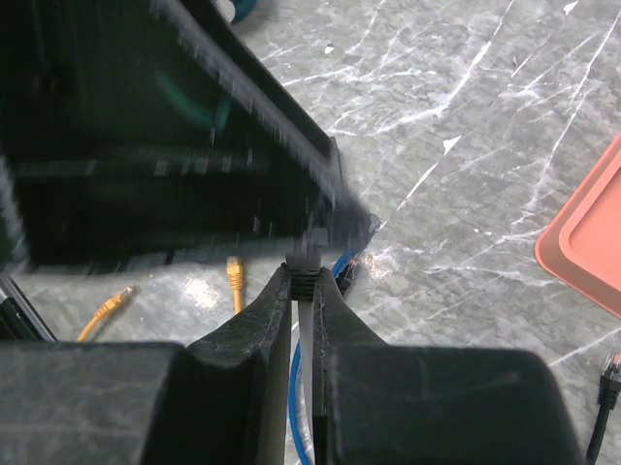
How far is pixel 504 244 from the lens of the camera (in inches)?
13.39

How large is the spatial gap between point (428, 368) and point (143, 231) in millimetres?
77

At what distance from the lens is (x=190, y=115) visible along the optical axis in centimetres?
8.4

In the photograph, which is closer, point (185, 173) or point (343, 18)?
point (185, 173)

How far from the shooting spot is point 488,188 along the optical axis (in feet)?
1.167

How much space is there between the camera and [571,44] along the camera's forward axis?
37.9 cm

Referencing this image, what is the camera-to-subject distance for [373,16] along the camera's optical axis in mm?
431

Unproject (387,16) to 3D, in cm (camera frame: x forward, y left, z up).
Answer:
(42.7, -7.9, 24.1)

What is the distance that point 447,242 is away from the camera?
1.147 ft

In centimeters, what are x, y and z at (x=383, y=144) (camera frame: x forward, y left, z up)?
(38.7, -6.7, 8.7)

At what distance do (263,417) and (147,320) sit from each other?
37.0cm

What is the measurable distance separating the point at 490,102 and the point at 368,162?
0.444ft

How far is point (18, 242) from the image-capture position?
7.4 cm

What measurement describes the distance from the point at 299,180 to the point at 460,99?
34.8 centimetres

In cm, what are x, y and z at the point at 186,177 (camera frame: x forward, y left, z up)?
(8.8, 3.0, 1.2)

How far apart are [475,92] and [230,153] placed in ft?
1.202

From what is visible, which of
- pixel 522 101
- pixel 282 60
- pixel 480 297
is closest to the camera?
pixel 480 297

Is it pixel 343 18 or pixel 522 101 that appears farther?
pixel 343 18

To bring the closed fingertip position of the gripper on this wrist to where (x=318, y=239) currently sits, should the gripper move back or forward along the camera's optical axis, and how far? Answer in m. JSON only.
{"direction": "back", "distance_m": 0.047}

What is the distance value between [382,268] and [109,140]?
0.974ft

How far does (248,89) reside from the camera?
84 millimetres

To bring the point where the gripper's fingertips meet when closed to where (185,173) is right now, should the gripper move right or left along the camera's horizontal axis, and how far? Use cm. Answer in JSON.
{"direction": "left", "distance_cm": 2.5}

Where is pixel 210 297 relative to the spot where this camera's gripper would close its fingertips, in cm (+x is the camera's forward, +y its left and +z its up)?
(22.9, 10.1, -4.9)

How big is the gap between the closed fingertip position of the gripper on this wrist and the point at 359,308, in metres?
0.211

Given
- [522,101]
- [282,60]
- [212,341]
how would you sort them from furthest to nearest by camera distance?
1. [282,60]
2. [522,101]
3. [212,341]

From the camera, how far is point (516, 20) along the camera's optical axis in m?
0.397

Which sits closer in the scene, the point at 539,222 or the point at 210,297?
the point at 539,222
